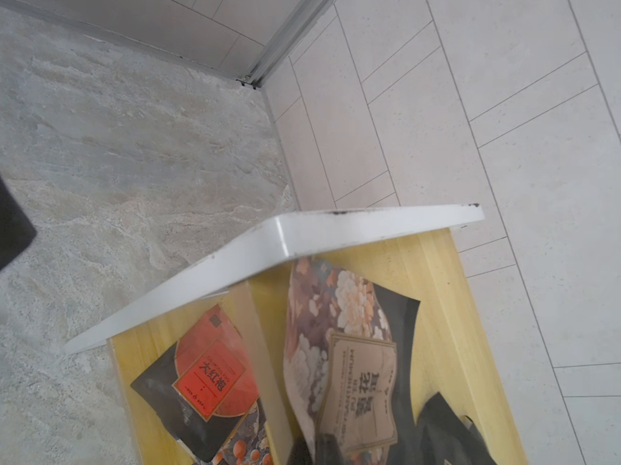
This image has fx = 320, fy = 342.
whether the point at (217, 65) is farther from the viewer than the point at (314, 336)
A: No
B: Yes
B
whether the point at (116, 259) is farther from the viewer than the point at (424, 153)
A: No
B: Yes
A
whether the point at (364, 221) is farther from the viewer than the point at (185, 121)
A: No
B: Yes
A
